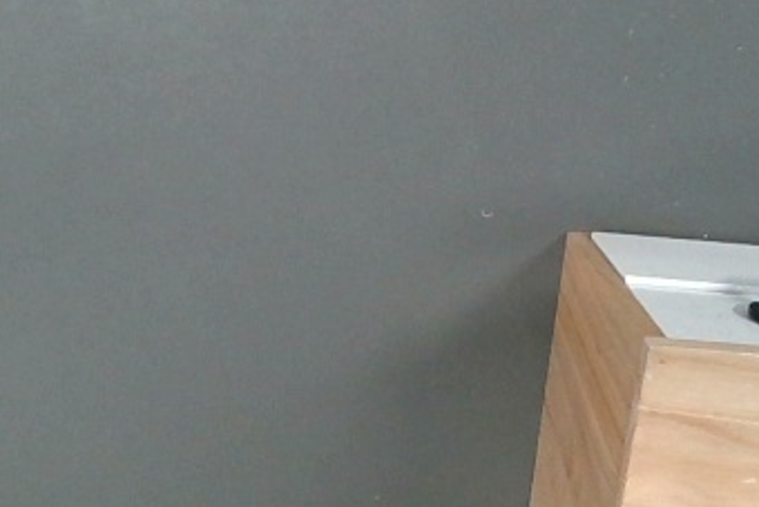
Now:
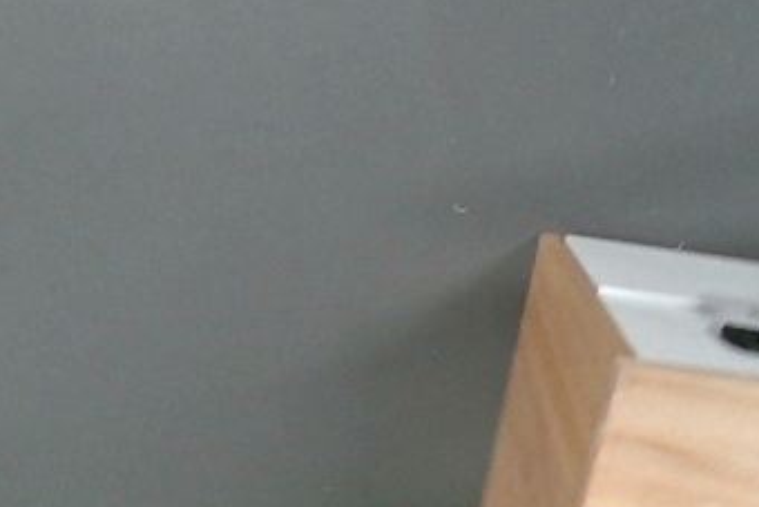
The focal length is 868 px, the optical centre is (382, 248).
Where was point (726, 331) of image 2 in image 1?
[753, 309]
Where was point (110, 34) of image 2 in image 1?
[142, 71]
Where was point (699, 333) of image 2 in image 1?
[727, 313]
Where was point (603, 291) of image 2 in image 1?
[630, 280]
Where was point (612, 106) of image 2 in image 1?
[628, 103]
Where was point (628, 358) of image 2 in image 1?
[655, 338]
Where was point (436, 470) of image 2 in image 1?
[482, 472]
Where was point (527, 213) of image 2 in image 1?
[555, 213]
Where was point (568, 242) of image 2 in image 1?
[594, 238]
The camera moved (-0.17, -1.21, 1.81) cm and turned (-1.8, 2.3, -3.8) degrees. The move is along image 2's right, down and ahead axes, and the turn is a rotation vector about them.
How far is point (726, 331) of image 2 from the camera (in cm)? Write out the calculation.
Same point in image 1: (753, 309)
Lens distortion: small
Without the rotation = (753, 309) rotated by (1.8, -2.3, 3.8) degrees = (708, 304)
Disparity in y = 304 − 331 = -27 px
Pixels from centre = 304 − 248 = 56 px
Depth = (focal length × move down − pixels from centre × move ahead) / disparity = (868 × (-1.21) − 56 × 1.81) / (-27) = (-1050.28 − 101.36) / (-27) = -1151.64 / (-27) = 42.7 cm
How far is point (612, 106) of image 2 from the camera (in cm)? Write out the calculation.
Same point in image 1: (628, 103)
Lens distortion: small
Without the rotation = (628, 103) rotated by (1.8, -2.3, 3.8) degrees = (602, 92)
Disparity in y = 92 − 106 = -14 px
Pixels from centre = 92 − 248 = -156 px
Depth = (focal length × move down − pixels from centre × move ahead) / disparity = (868 × (-1.21) − (-156) × 1.81) / (-14) = (-1050.28 − (-282.36)) / (-14) = -767.92 / (-14) = 54.9 cm
